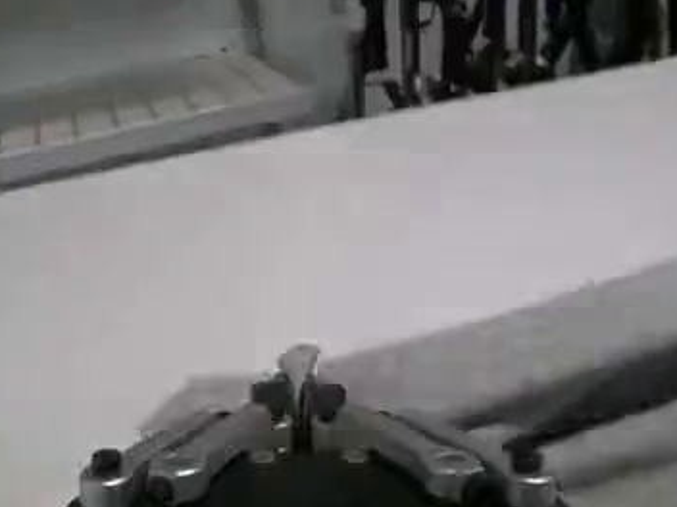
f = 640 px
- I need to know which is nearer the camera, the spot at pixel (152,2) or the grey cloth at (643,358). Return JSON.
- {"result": "grey cloth at (643,358)"}
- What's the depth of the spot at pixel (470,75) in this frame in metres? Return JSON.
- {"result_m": 1.105}
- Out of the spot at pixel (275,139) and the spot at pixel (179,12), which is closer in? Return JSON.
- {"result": "spot at pixel (275,139)"}
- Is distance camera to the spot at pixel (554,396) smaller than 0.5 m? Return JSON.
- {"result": true}
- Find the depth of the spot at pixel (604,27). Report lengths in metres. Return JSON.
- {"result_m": 1.459}
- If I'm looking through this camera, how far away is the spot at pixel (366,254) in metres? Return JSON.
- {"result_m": 0.382}
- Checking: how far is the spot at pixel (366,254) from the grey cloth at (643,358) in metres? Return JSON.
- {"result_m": 0.156}
